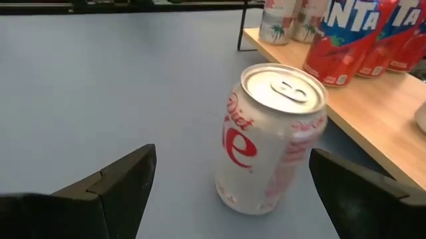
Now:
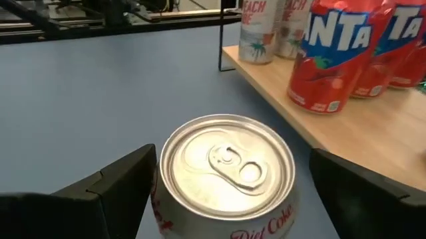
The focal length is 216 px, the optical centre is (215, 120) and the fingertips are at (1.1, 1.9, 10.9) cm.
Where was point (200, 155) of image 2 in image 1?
[265, 84]
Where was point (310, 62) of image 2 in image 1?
[327, 40]
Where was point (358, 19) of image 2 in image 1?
[370, 5]
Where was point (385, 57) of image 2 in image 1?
[387, 41]
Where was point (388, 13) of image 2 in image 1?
[394, 2]
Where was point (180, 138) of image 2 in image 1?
[250, 75]
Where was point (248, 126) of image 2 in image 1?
[293, 73]
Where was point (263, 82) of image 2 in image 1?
[281, 59]
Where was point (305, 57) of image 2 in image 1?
[323, 36]
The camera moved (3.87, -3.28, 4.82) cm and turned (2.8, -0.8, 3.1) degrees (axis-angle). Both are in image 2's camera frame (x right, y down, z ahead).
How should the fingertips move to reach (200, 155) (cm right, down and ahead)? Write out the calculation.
Match in image 1: (265, 84)
Lens distortion: small
Corrected for the turn = (265, 84) rotated by (-2.8, 0.8, -3.1) degrees = (266, 92)
Disparity in x = 266 - 200 = 66 px
Pixels from centre = 266 - 215 = 51 px
Depth = (focal length * move right - pixels from centre * move ahead) / disparity = (216 * 3.87 - 51 * 4.82) / 66 = (835.92 - 245.82) / 66 = 590.1 / 66 = 8.9 cm
Right of the camera = (x - centre x) * depth / focal length = (200 - 215) * 8.9 / 216 = -0.6 cm
Down from the camera = (y - centre y) * depth / focal length = (155 - 120) * 8.9 / 216 = 1.4 cm
Offset = (right, down, depth) - fingertips = (-0.6, 1.4, 8.9) - (1.1, 1.9, 10.9) = (-1.7, -0.5, -2.0) cm
Is that point where the fingertips would close? maybe
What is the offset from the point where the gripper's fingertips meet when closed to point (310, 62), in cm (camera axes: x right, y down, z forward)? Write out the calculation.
Match in image 1: (327, 40)
Lens distortion: small
Corrected for the turn = (327, 40) rotated by (-2.8, 0.8, -3.1) degrees = (325, 45)
Disparity in y = 45 - 62 = -17 px
Pixels from centre = 45 - 120 = -75 px
Depth = (focal length * move down - pixels from centre * move ahead) / disparity = (216 * (-3.28) - (-75) * 4.82) / (-17) = (-708.48 - (-361.5)) / (-17) = -346.98 / (-17) = 20.4 cm
Right of the camera = (x - centre x) * depth / focal length = (310 - 215) * 20.4 / 216 = 9.0 cm
Down from the camera = (y - centre y) * depth / focal length = (62 - 120) * 20.4 / 216 = -5.5 cm
Offset = (right, down, depth) - fingertips = (9.0, -5.5, 20.4) - (1.1, 1.9, 10.9) = (7.9, -7.4, 9.5) cm
Is that point where the fingertips would close? no
